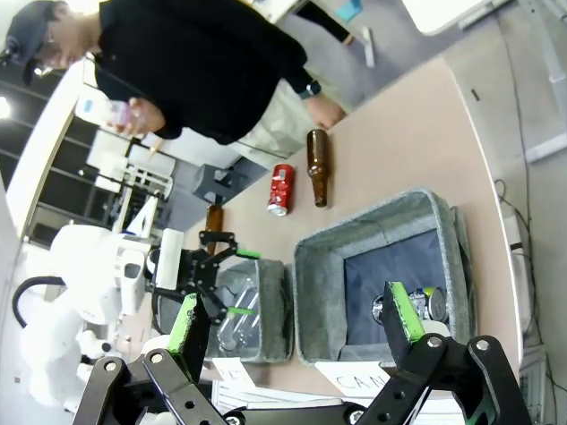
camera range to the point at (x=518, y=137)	1.156 m
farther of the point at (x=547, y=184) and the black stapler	Black stapler not visible
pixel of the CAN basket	(x=320, y=284)
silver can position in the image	(x=435, y=303)
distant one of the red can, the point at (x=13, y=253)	The point at (x=13, y=253)
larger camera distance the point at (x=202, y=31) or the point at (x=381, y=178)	The point at (x=202, y=31)
